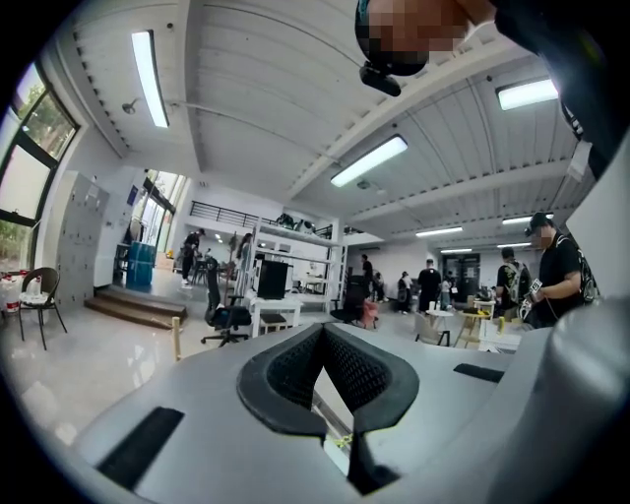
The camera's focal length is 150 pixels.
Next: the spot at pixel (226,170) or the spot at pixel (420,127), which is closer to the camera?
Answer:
The spot at pixel (420,127)
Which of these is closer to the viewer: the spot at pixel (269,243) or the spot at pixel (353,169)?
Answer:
The spot at pixel (353,169)
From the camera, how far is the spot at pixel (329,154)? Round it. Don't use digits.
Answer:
One hundred eighty-one centimetres
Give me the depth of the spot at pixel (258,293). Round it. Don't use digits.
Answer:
One hundred sixty-four centimetres
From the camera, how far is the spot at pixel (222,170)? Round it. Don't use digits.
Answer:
Two hundred forty-three centimetres
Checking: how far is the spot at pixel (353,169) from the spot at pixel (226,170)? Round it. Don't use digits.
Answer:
Two hundred forty-one centimetres
